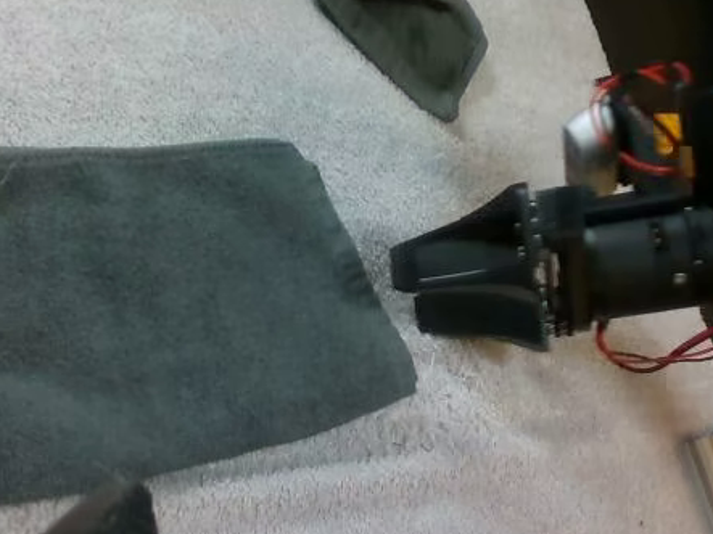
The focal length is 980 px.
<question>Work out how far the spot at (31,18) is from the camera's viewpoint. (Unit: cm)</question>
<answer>39.7 cm</answer>
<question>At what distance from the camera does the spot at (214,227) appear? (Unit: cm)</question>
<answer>42.0 cm</answer>
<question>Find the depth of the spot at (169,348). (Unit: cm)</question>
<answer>38.7 cm</answer>
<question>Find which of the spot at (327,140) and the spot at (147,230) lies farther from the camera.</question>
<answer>the spot at (327,140)</answer>
